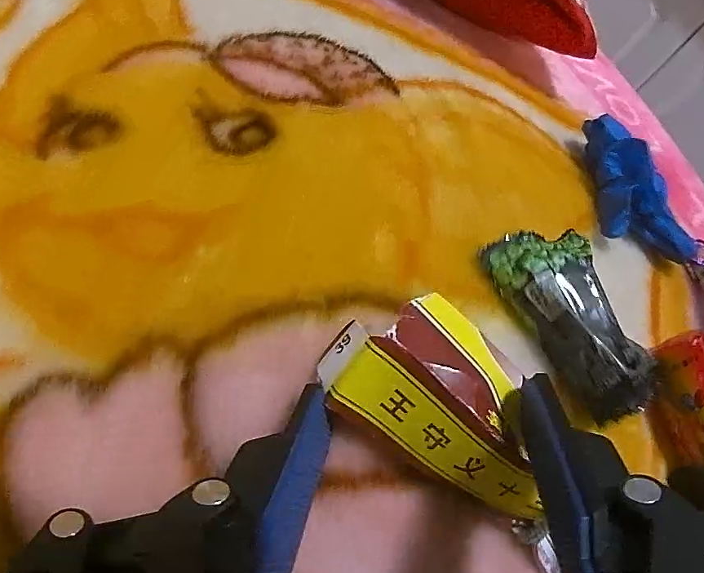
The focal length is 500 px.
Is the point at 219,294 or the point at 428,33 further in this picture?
the point at 428,33

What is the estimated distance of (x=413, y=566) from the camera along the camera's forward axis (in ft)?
0.371

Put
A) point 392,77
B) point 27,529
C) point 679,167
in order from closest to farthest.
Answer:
point 27,529 < point 392,77 < point 679,167

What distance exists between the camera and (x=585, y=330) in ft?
0.500

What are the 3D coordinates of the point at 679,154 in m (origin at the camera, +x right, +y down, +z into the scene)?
(0.284, -0.117, 0.362)

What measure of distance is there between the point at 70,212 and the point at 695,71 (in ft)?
3.229

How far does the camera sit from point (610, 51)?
33.95 inches

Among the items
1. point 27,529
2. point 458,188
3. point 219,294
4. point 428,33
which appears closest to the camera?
point 27,529

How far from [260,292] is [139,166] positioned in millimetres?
53

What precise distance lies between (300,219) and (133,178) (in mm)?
53

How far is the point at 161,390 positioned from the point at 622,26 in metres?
1.080

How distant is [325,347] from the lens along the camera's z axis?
13.6cm

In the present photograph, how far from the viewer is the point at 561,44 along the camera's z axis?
0.255m

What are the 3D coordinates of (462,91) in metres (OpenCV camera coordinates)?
(0.054, -0.098, 0.236)

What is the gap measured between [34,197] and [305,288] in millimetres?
83

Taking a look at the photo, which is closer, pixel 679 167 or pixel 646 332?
pixel 646 332

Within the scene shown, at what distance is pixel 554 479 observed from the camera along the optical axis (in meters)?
0.080

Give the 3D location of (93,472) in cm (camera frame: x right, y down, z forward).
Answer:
(-5.8, 4.0, 9.5)

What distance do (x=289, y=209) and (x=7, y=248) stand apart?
3.36 inches

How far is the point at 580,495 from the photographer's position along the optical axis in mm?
72

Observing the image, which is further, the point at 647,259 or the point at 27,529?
the point at 647,259

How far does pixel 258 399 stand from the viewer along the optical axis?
0.396 feet

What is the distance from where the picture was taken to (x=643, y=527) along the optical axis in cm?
6.1
